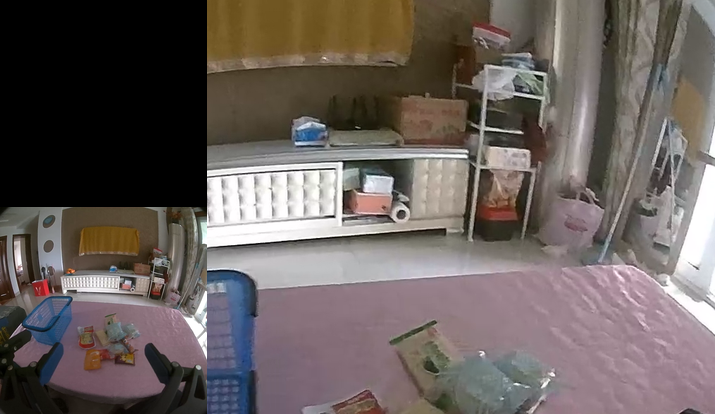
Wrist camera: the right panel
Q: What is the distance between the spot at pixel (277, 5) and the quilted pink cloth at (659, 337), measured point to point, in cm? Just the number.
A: 187
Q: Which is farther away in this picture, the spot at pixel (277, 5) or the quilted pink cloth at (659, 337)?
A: spot at pixel (277, 5)
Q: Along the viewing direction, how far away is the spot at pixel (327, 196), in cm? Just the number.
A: 175
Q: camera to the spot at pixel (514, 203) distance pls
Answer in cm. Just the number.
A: 208
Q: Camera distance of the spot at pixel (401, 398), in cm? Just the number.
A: 44
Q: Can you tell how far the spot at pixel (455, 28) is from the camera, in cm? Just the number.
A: 210
